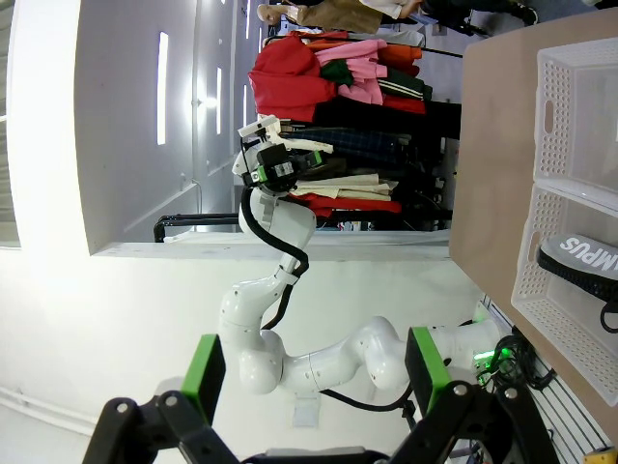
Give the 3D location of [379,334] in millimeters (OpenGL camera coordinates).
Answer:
(170, -247, -875)

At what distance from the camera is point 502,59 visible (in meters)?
0.608

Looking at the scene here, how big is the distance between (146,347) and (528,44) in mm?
2265

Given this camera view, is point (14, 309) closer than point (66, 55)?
No

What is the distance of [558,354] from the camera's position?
18.52 inches

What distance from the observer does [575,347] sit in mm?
394

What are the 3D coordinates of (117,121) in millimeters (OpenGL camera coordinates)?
(-1395, 839, -2126)

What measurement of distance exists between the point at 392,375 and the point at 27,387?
2943mm

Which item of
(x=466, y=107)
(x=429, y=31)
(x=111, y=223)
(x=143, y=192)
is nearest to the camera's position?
(x=466, y=107)

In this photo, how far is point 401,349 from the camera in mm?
842

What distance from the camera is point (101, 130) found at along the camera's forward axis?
1.925 metres

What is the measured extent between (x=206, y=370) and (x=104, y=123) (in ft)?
7.941

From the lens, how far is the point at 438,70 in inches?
110.08

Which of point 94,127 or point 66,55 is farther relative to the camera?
point 94,127

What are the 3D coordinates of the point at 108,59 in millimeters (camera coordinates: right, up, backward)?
(-1390, 1220, -1869)

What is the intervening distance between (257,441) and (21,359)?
1.932 meters

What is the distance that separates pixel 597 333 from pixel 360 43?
5.455 ft

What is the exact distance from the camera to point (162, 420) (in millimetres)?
91

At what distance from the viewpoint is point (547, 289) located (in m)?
0.513

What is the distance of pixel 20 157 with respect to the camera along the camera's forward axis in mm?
1545

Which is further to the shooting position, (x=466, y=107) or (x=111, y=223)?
(x=111, y=223)

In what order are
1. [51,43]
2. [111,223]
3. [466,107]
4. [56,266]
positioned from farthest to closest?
[111,223] > [56,266] > [51,43] > [466,107]

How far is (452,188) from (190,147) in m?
2.888
